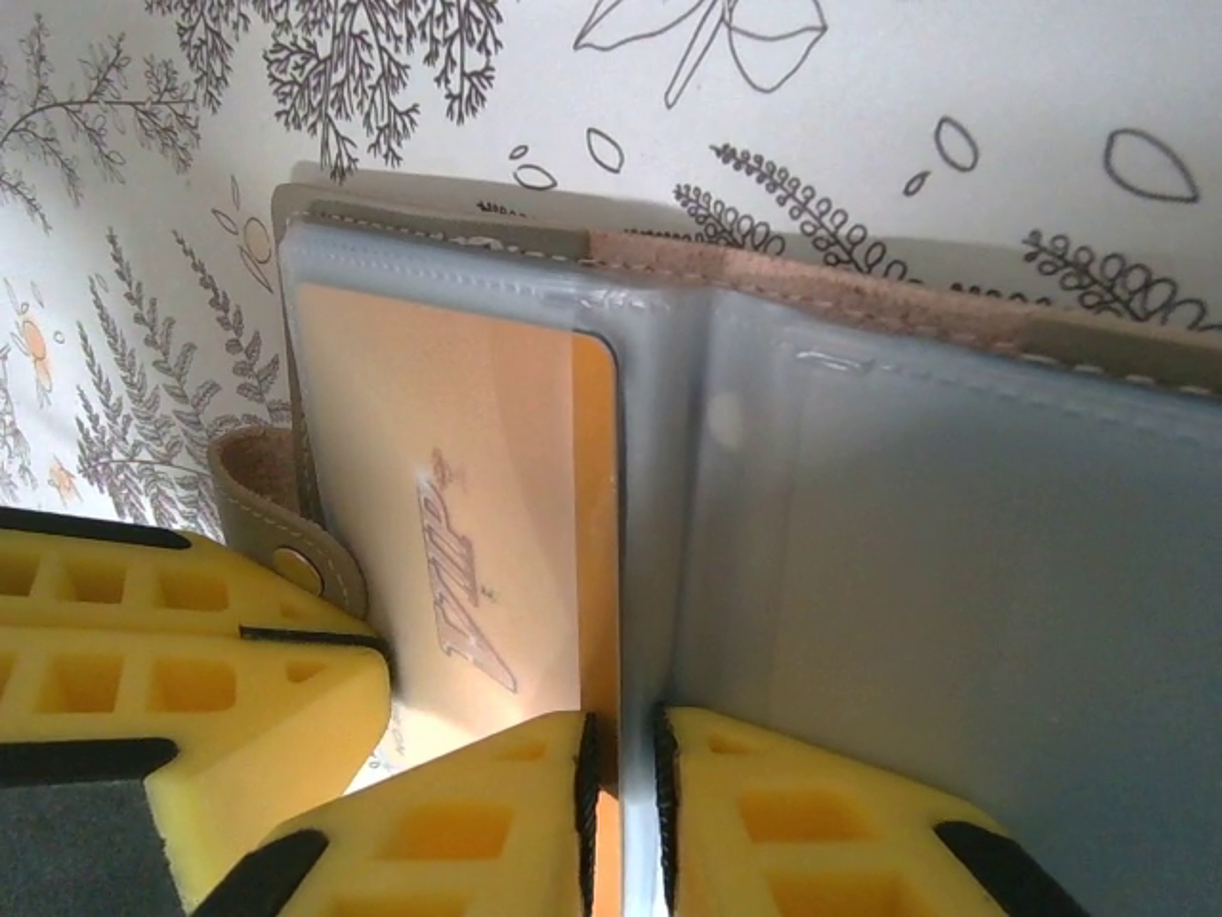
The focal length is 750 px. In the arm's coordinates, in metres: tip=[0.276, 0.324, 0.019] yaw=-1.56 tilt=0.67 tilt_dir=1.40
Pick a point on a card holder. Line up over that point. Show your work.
Card holder: at (909, 526)
Going straight down, the gripper lands at: (626, 742)
Error right in the image ≈ 0.031 m
Error up in the image ≈ 0.038 m
Image right, in the arm's axes = (cos(yaw), sin(yaw)) = (cos(-1.56), sin(-1.56)) = (0.011, -1.000)
Image up, in the arm's axes = (-sin(yaw), cos(yaw)) = (1.000, 0.011)
Move = error right × image right + error up × image up = 0.031 × (0.011, -1.000) + 0.038 × (1.000, 0.011) = (0.038, -0.031) m
Target = tip + move = (0.276, 0.324) + (0.038, -0.031) = (0.314, 0.293) m
Distance to move = √(0.038² + (-0.031)²) = 0.049 m
Lined up before the move (within 0.02 m)? 0.049 ≥ 0.02, so no
